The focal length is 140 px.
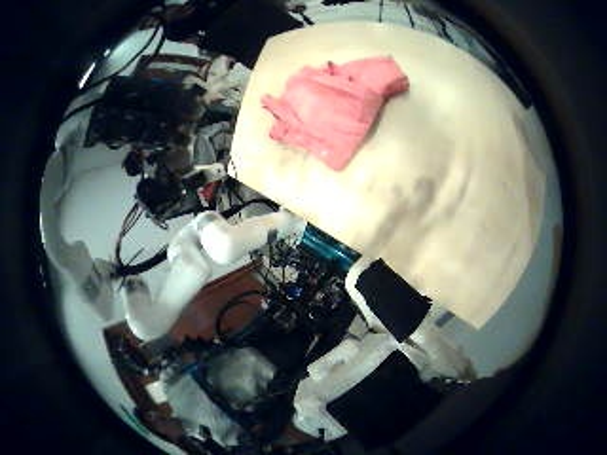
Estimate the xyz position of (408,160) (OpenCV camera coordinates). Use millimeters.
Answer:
(250, -144, 256)

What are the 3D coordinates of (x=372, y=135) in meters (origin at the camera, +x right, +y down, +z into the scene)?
(0.180, -0.215, 0.288)

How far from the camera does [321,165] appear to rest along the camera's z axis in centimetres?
38.7

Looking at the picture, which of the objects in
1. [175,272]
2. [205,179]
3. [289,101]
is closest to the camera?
[205,179]

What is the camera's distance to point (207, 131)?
956mm

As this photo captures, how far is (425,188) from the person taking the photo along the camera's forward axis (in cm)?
24.7

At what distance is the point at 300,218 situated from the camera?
1.701 feet

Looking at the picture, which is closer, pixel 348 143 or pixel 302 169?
pixel 348 143

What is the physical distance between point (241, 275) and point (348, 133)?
1.809m

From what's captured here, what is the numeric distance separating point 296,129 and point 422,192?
34.2cm

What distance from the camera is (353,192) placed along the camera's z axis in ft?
1.156

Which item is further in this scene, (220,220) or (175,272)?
(220,220)

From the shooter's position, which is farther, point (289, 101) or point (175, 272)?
point (289, 101)

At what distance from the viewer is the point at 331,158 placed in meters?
0.329

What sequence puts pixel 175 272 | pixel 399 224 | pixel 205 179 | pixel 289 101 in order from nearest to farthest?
pixel 205 179 → pixel 175 272 → pixel 399 224 → pixel 289 101

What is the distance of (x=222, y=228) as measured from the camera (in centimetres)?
31.8

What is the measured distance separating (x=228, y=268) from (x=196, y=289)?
1565mm

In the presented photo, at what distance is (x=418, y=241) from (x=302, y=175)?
37.0cm

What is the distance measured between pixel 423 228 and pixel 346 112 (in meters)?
0.323

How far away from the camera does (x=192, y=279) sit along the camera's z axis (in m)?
0.253

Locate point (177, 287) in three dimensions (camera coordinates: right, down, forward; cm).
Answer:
(-26.4, 13.8, 23.3)

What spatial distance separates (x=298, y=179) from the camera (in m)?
0.441

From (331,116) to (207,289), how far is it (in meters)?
1.764
